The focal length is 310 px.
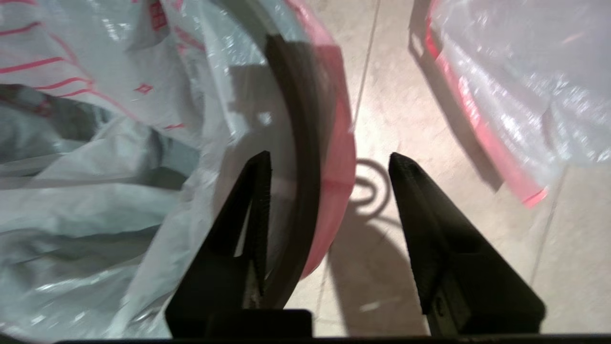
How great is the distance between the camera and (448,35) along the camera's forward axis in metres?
0.328

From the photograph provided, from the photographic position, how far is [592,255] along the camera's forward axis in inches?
16.86

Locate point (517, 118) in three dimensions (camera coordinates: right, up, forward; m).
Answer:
(0.221, 0.055, 0.317)

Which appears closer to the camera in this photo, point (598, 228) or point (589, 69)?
point (589, 69)

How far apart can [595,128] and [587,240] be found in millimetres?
207

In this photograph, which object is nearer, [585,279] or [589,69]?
[589,69]

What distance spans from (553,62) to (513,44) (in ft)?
0.171

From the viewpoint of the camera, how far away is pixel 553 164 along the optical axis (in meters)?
0.314

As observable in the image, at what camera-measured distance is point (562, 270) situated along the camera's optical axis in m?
0.432

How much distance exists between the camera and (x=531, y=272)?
0.434 meters

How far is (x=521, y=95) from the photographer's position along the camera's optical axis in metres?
0.318

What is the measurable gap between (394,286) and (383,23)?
0.365 metres

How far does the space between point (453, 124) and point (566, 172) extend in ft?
0.565

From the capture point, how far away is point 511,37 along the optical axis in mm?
332

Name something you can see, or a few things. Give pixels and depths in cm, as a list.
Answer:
- full trash bag [515, 86]: 32.0 cm

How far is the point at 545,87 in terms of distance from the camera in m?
0.321

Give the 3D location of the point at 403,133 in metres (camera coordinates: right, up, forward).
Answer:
(0.133, 0.052, 0.415)
